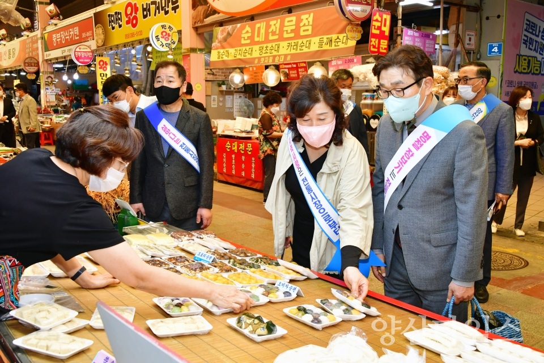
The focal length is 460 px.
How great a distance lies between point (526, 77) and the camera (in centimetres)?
894

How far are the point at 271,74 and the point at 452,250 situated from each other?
24.7 feet

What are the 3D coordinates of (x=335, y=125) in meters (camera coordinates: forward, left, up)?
(2.26, -0.31, 0.28)

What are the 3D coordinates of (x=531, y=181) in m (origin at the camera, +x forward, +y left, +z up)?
(6.15, -3.48, 0.00)

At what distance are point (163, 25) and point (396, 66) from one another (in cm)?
895

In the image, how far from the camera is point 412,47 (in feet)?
6.87

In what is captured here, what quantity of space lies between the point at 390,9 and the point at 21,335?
9.62 meters

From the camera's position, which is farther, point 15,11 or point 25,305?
point 15,11

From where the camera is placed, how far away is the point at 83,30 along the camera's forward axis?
48.7 feet

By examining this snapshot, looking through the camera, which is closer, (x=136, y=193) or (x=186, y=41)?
(x=136, y=193)

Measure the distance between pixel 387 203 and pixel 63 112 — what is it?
1980 cm

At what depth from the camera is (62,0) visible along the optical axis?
21.2m

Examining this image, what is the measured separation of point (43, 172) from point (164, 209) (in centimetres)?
181

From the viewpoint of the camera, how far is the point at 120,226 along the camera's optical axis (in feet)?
10.1

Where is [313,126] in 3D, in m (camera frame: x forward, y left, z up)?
(2.23, -0.20, 0.27)

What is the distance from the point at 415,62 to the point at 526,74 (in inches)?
325

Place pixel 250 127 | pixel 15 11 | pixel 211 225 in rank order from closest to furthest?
pixel 211 225 < pixel 250 127 < pixel 15 11

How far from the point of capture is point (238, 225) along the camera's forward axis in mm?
6703

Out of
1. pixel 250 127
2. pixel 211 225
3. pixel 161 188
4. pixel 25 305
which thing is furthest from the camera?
pixel 250 127

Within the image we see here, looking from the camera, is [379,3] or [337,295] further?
[379,3]

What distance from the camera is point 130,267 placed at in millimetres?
1634

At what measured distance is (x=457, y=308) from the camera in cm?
214

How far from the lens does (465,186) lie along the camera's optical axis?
1.96 meters
